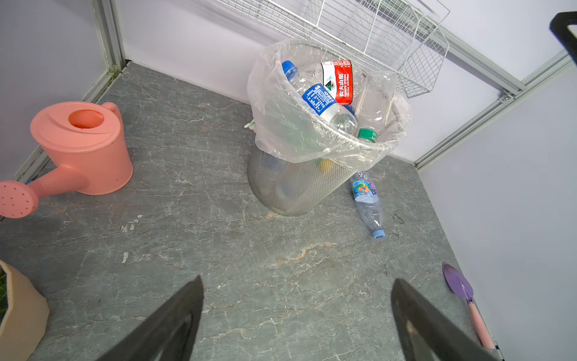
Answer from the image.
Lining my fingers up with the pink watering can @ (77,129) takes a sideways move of 313 millimeters to the left.
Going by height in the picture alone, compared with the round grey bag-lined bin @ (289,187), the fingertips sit lower.
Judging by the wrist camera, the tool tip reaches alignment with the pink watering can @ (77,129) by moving up.
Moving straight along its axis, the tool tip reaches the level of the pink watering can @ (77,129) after 232 millimeters.
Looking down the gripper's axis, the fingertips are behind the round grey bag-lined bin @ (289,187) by 302 millimeters.
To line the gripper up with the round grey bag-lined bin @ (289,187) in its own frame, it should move 3 millimeters to the left and 116 millimeters down.
